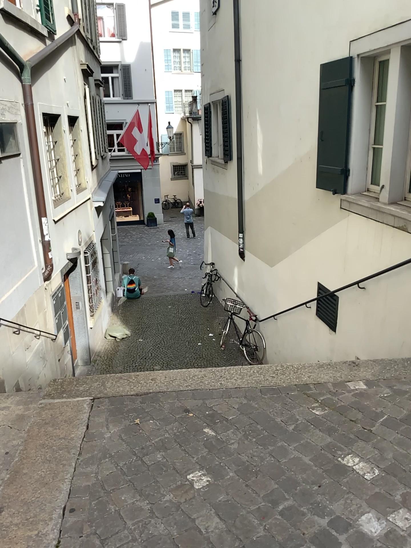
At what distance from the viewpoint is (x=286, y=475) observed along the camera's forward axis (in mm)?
2088

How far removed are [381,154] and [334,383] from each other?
2454 millimetres

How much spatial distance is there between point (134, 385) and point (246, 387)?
722 millimetres

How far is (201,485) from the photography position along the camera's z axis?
6.70ft

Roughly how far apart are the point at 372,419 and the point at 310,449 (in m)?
0.45

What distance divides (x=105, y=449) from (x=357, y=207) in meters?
3.37

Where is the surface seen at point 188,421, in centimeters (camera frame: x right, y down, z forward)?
(-9, 86, 255)

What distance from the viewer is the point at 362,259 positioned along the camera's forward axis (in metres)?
4.61

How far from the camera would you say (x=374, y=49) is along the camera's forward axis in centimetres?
411

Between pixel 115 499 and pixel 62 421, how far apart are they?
71 cm

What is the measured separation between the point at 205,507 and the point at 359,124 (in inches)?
148

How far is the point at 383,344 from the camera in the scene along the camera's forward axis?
180 inches

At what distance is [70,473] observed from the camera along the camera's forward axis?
217 centimetres

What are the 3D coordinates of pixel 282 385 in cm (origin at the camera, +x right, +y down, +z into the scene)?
(49, 74, 287)

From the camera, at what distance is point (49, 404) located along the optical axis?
276 centimetres

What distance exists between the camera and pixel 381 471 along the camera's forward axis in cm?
208

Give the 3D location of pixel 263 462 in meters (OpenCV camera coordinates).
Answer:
(0.28, 0.93, 2.18)

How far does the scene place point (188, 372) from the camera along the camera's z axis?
309 centimetres
